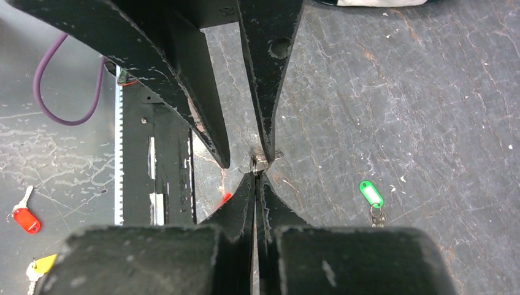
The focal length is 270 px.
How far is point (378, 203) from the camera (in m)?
0.43
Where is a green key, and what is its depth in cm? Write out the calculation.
Position in the image: (367, 187)
Edges: (362, 181), (380, 206)
Span in the image = √((380 - 362)² + (206 - 181)²) = 31 px
Physical span ≈ 4.9 cm
Depth = focal length · physical span / span in the image = 270 · 4.9 / 31 = 42.7 cm
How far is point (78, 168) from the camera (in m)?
0.44
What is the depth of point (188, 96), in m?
0.11
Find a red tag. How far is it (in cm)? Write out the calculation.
Position in the image: (26, 219)
Edges: (16, 209), (38, 231)
Span in the image = √((38 - 16)² + (231 - 209)²) = 31 px
Physical span ≈ 4.9 cm
Depth = focal length · physical span / span in the image = 270 · 4.9 / 31 = 42.7 cm
